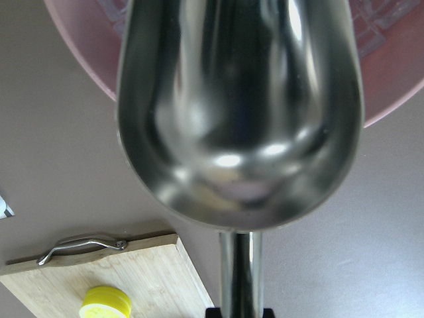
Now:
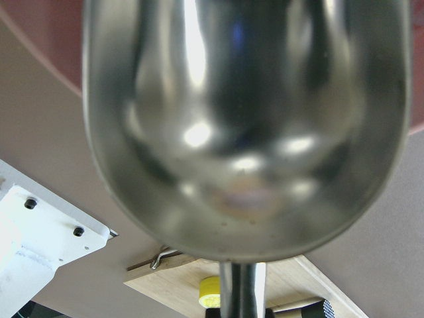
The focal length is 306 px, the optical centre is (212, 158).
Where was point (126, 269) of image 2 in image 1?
[6, 262]
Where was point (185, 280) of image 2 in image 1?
[72, 286]
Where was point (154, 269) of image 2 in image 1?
[41, 265]
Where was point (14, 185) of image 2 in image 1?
out of view
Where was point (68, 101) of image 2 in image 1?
[24, 49]
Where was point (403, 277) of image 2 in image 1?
out of view
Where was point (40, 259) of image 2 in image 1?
out of view
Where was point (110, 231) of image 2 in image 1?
[7, 209]
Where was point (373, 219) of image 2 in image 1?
[269, 251]
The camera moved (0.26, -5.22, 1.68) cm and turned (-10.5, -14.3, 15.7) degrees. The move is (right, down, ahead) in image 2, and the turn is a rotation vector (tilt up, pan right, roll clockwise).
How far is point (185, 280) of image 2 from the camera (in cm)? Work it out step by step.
In image 1: (72, 286)
Lens distortion: small
With the camera's turn undone = (72, 286) rotated by (10.5, 14.3, -15.7) degrees = (188, 238)
Shift in y = 238 - 280 = -42 px
Pixels from centre = 238 - 158 = 80 px
Depth = (focal length * move down - pixels from centre * move ahead) / shift = (306 * (-5.22) - 80 * 1.68) / (-42) = (-1597.32 - 134.4) / (-42) = -1731.72 / (-42) = 41.2 cm
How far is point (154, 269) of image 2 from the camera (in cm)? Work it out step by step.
In image 1: (41, 265)
Lens distortion: small
With the camera's turn undone = (41, 265) rotated by (10.5, 14.3, -15.7) degrees = (158, 226)
Shift in y = 226 - 269 = -43 px
Pixels from centre = 226 - 158 = 68 px
Depth = (focal length * move down - pixels from centre * move ahead) / shift = (306 * (-5.22) - 68 * 1.68) / (-43) = (-1597.32 - 114.24) / (-43) = -1711.56 / (-43) = 39.8 cm
